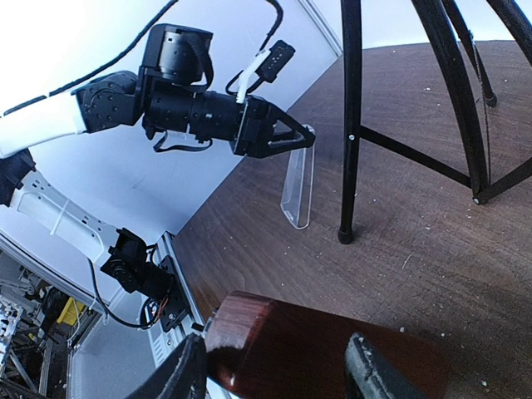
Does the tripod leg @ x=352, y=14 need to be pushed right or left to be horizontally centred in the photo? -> left
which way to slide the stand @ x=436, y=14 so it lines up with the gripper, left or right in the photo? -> left
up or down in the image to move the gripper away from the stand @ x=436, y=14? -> down
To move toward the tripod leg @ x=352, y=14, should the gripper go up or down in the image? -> up
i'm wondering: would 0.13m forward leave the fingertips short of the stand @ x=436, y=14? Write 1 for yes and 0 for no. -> 0
